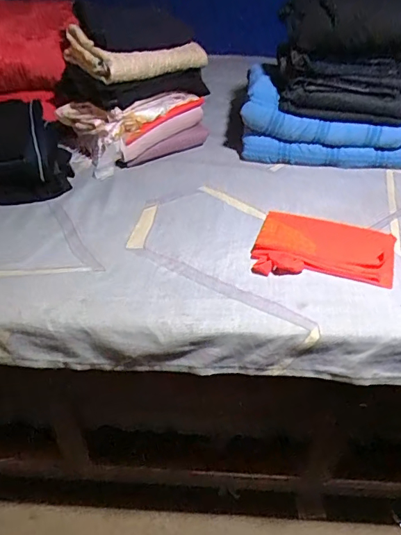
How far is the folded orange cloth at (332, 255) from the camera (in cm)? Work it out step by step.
Edge pixels: (254, 242), (394, 257)
Real size ≈ 25.2 cm
Size in pixels = √((394 - 254)² + (257 - 242)²) = 141 px
Focal length ≈ 460 px
Depth = focal length · real size / size in pixels = 460 · 25.2 / 141 = 82.2 cm
